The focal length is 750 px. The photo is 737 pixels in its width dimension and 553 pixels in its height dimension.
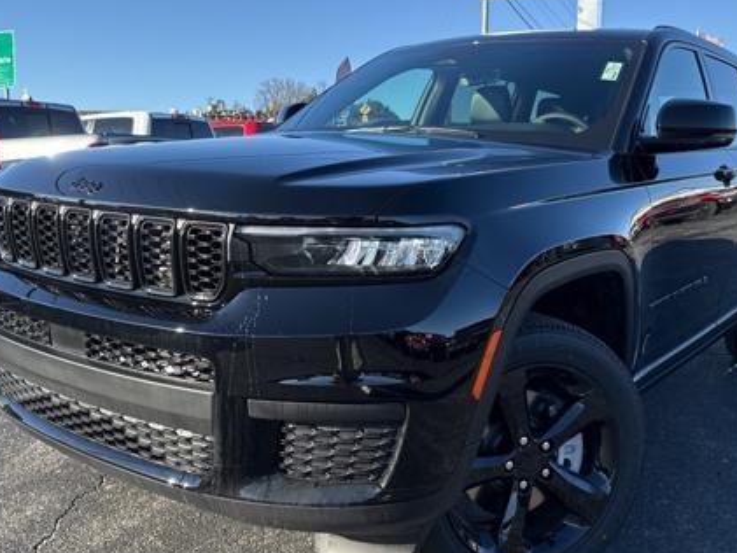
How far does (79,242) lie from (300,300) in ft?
2.48

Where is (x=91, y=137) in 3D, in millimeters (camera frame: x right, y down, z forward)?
(-3748, -1892, 10294)

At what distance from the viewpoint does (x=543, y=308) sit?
2415 millimetres

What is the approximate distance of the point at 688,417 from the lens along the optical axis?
12.5 feet

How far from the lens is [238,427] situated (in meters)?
1.81

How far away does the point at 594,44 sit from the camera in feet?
10.1

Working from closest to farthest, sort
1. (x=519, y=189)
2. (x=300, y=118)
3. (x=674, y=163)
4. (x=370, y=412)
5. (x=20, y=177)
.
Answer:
(x=370, y=412)
(x=519, y=189)
(x=20, y=177)
(x=674, y=163)
(x=300, y=118)

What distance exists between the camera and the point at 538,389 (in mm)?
2254

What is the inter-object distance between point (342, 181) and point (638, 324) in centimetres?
131

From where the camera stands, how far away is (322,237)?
1789 mm

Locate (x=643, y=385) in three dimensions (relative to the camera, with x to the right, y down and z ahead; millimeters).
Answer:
(1030, 409, 2780)

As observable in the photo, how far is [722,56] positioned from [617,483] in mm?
2577

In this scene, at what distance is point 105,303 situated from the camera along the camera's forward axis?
205cm

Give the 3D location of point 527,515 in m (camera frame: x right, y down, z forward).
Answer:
(0.49, 0.73, 2.29)

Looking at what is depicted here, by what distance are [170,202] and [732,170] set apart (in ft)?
9.00

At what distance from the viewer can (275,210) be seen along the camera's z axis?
5.91ft

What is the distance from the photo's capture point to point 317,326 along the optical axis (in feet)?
5.70

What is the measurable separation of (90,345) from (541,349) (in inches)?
48.8

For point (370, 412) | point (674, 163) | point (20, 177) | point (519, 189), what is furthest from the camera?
point (674, 163)

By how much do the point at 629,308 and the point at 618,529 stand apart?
723 mm

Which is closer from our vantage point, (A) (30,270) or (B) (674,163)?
(A) (30,270)

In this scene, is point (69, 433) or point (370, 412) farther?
point (69, 433)
